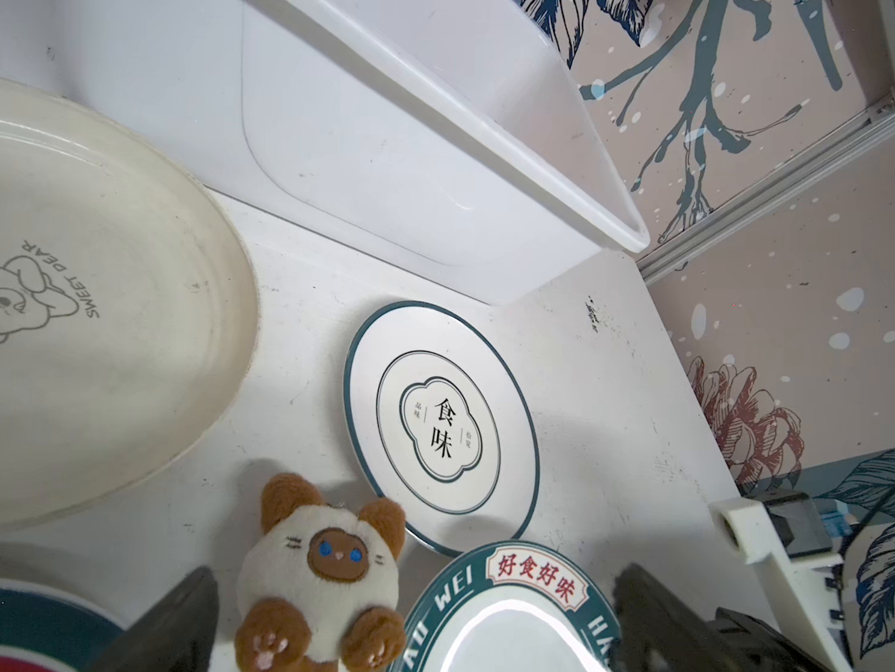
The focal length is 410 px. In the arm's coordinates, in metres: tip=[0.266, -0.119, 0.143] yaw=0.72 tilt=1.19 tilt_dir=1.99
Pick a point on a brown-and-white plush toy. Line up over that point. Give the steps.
Brown-and-white plush toy: at (318, 582)
Going straight down, the gripper lands at: (260, 621)
Gap right in the image ~ 0.022 m
Gap up in the image ~ 0.014 m
Image right, in the arm's axes = (cos(yaw), sin(yaw)) = (cos(0.72), sin(0.72)) = (0.752, 0.659)
Image up, in the arm's axes = (-sin(yaw), cos(yaw)) = (-0.659, 0.752)
Move = gap right * image right + gap up * image up = 0.022 * (0.752, 0.659) + 0.014 * (-0.659, 0.752) = (0.007, 0.025) m
Goal = tip + move = (0.266, -0.119) + (0.007, 0.025) = (0.273, -0.094) m
Distance to move = sqrt(0.007**2 + 0.025**2) = 0.026 m
Lined up before moving (within 0.02 m)? 0.026 >= 0.02, so no
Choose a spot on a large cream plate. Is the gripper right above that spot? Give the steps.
Large cream plate: at (26, 294)
Going straight down, the gripper lands at: (260, 621)
Gap right in the image ~ -0.122 m
Gap up in the image ~ 0.115 m
Image right, in the arm's axes = (cos(yaw), sin(yaw)) = (cos(0.72), sin(0.72)) = (0.752, 0.659)
Image up, in the arm's axes = (-sin(yaw), cos(yaw)) = (-0.659, 0.752)
Move = gap right * image right + gap up * image up = -0.122 * (0.752, 0.659) + 0.115 * (-0.659, 0.752) = (-0.168, 0.006) m
Goal = tip + move = (0.266, -0.119) + (-0.168, 0.006) = (0.098, -0.113) m
Distance to move = sqrt((-0.168)**2 + 0.006**2) = 0.168 m
Lined up (within 0.02 m)? 0.168 >= 0.02, so no
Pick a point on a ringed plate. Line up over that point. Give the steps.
Ringed plate: at (440, 428)
Going straight down, the gripper lands at: (260, 621)
Gap right in the image ~ 0.122 m
Gap up in the image ~ 0.122 m
Image right, in the arm's axes = (cos(yaw), sin(yaw)) = (cos(0.72), sin(0.72)) = (0.752, 0.659)
Image up, in the arm's axes = (-sin(yaw), cos(yaw)) = (-0.659, 0.752)
Move = gap right * image right + gap up * image up = 0.122 * (0.752, 0.659) + 0.122 * (-0.659, 0.752) = (0.011, 0.172) m
Goal = tip + move = (0.266, -0.119) + (0.011, 0.172) = (0.277, 0.053) m
Distance to move = sqrt(0.011**2 + 0.172**2) = 0.172 m
Lined up before moving (within 0.02 m)? 0.172 >= 0.02, so no
